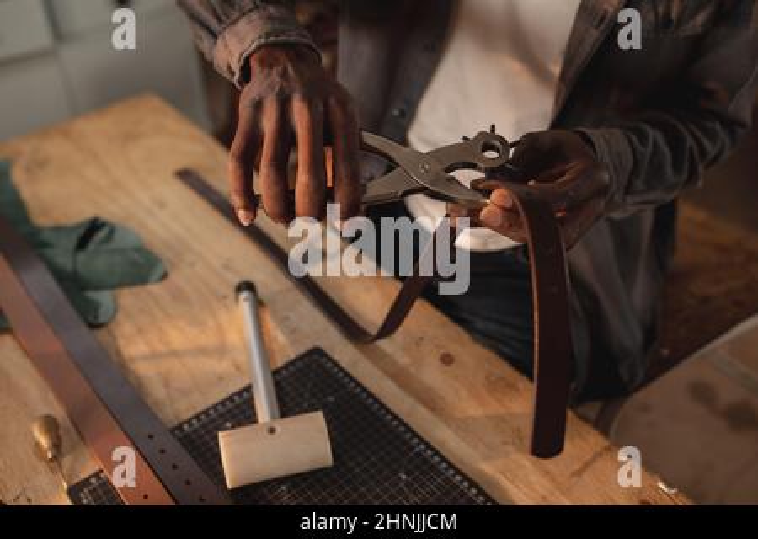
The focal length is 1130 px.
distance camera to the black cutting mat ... 1142 mm
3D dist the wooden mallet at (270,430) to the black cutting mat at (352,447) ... 88 mm
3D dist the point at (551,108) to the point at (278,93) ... 419 mm
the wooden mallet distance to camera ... 1114 mm
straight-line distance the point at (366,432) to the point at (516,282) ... 362 mm
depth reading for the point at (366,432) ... 1156 mm
